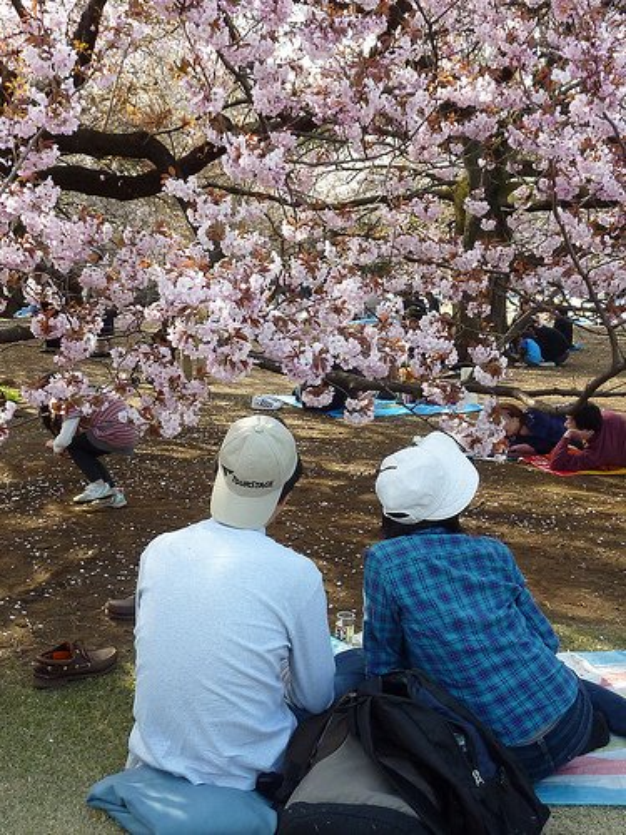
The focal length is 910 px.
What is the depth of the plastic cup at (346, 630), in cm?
347.3
